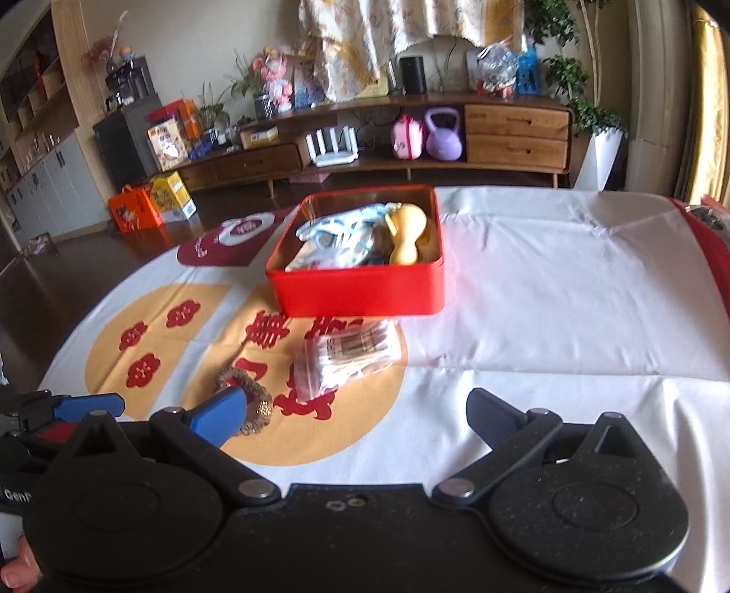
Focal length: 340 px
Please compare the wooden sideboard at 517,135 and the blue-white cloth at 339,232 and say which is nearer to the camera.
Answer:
blue-white cloth
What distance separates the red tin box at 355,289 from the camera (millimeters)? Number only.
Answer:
323
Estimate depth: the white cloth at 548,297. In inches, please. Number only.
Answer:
13
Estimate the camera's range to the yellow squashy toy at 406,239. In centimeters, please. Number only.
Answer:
34
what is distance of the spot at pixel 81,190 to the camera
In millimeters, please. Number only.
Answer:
2078
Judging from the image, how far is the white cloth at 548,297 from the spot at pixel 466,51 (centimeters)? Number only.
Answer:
165
